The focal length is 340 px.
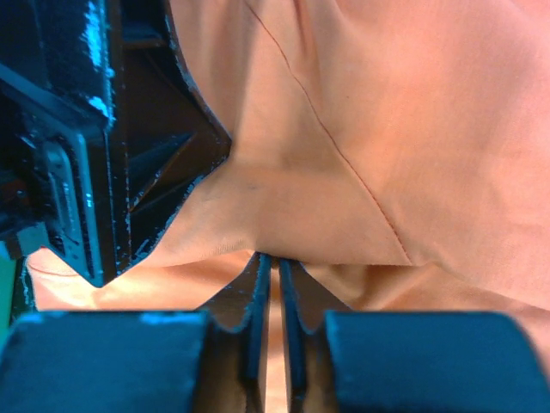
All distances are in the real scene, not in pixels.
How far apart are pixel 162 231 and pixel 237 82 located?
6.6cm

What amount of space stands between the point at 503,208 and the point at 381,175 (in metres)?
0.042

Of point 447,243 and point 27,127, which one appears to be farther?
point 447,243

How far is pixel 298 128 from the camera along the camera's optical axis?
0.131 meters

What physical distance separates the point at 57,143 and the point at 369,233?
0.105 m

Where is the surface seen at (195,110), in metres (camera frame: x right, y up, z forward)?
(-0.029, 0.034, 0.116)

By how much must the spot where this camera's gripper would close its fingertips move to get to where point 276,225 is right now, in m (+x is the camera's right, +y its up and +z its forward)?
(0.001, 0.013, -0.008)

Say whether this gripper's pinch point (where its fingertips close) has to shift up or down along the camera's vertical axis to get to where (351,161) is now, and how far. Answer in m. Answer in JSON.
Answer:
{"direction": "up", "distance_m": 0.038}

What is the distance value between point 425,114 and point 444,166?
0.064 ft

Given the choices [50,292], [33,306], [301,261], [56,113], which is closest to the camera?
[56,113]

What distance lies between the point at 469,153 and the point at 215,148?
3.73 inches

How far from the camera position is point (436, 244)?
124 mm

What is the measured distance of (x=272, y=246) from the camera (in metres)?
0.143

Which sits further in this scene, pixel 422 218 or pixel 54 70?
pixel 422 218

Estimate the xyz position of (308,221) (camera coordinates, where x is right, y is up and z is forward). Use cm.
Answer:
(1.2, -0.5, 13.7)

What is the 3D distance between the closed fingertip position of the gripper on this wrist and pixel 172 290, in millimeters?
66

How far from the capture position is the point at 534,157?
0.109m

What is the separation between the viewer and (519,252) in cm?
11.5

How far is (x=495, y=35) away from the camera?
105 mm

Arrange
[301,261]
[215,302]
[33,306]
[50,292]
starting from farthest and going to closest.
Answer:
[33,306] → [50,292] → [301,261] → [215,302]

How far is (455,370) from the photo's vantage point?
1.20 inches

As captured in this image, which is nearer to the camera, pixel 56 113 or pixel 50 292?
pixel 56 113

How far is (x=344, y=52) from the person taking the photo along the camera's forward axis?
114 mm

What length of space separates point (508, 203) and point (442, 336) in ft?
0.342

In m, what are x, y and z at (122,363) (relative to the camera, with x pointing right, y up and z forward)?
(-0.015, -0.014, 0.031)

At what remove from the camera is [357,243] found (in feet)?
0.437

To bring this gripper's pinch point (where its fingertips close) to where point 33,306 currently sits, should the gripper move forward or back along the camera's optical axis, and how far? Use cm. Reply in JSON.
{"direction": "forward", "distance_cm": 9.0}
